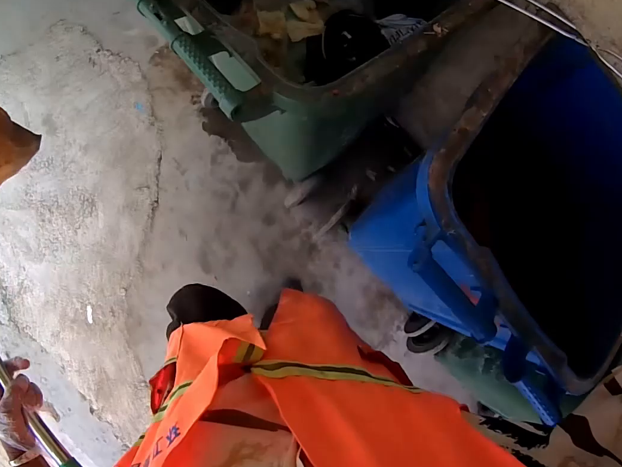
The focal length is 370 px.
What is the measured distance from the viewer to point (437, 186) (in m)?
0.475

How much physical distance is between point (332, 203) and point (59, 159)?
4.180 feet

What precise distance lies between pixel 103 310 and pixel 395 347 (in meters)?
1.266

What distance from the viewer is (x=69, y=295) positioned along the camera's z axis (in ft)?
4.373

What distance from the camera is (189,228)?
1.451 m

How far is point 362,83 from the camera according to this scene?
0.485 meters

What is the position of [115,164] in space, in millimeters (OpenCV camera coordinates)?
(-842, -289, 1413)

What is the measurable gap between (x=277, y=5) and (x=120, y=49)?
1.067 metres

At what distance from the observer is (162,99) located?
1.464 m

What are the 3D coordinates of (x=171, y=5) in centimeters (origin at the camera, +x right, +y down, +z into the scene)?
(-21.9, -36.3, 47.5)

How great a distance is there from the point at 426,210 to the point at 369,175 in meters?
1.211

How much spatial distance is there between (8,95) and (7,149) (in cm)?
114.7

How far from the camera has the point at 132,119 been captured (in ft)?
4.765

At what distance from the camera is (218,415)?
30.0cm

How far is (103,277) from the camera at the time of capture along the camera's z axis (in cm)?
136.2

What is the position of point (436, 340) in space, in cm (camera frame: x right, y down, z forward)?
(51.1, 43.7, 139.6)

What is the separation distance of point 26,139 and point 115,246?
70.8 centimetres

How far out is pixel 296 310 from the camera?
586 millimetres
